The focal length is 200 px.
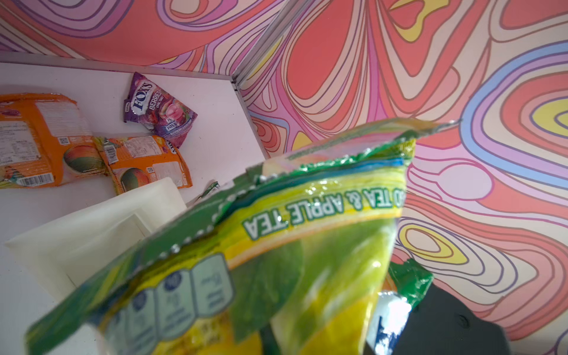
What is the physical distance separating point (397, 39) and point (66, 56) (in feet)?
2.40

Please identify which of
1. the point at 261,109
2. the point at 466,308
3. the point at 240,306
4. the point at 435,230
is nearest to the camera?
the point at 240,306

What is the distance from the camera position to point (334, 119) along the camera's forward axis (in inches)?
23.47

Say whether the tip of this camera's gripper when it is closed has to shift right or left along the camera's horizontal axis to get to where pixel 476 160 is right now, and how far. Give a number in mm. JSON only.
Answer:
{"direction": "right", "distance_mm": 412}

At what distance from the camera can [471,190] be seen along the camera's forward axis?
0.45m

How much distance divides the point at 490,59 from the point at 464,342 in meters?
0.49

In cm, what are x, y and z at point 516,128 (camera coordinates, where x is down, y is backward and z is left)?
(-8.3, -38.3, -44.5)

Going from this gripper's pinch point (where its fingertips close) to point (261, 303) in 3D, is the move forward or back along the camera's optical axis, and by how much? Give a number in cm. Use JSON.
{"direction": "back", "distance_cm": 3.1}

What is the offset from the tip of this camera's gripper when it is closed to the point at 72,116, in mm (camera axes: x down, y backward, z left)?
(-149, -260, 382)

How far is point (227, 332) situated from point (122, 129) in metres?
0.53

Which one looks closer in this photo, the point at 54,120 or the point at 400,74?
the point at 54,120

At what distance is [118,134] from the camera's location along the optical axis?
16.88 inches

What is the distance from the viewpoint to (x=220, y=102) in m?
0.66

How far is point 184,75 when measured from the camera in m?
0.61

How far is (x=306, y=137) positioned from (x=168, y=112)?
1.316 feet

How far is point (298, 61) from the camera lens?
2.034 feet

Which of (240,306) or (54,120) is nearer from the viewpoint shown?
(240,306)

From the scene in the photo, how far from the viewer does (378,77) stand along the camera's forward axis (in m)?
0.50

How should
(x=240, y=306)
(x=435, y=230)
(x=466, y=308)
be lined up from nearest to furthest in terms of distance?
(x=240, y=306) → (x=466, y=308) → (x=435, y=230)

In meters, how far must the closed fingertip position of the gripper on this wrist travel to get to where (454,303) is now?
0.12

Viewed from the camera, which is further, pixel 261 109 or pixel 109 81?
pixel 261 109

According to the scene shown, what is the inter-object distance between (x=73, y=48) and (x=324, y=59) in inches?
22.87

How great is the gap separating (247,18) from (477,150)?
0.65 metres

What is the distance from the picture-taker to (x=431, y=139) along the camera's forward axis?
0.47 metres

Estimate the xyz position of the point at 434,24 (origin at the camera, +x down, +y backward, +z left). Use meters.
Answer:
(-0.294, -0.417, -0.312)

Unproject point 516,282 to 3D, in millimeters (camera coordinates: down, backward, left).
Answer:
(225, -443, -515)

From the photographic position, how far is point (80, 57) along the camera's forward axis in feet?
1.44
